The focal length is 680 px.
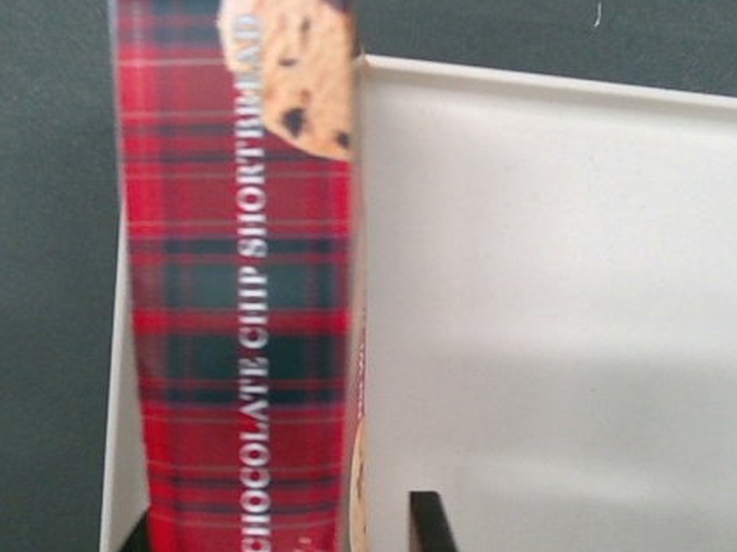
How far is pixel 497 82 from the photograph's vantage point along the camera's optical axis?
0.666ft

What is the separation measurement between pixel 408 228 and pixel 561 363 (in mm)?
63

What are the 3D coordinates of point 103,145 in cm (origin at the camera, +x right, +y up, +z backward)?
(-7.9, 3.9, -19.9)

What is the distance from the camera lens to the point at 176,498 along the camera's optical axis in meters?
0.11

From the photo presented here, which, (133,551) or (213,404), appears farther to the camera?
(133,551)

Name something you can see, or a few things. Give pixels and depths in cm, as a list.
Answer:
- red cookie box (237, 291): 10.3 cm

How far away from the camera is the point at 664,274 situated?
0.21m

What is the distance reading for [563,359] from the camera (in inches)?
8.29

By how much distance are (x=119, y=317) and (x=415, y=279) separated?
9.1cm

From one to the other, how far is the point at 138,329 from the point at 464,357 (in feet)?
0.41

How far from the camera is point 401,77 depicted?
0.20m

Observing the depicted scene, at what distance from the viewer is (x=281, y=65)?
98 millimetres

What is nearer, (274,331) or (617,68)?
(274,331)

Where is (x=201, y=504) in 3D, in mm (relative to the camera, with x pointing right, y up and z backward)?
(-27, -37, -108)

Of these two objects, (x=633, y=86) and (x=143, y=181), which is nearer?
(x=143, y=181)

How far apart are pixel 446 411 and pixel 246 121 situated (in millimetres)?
134

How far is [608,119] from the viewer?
8.11 inches

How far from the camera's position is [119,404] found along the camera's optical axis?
204 mm
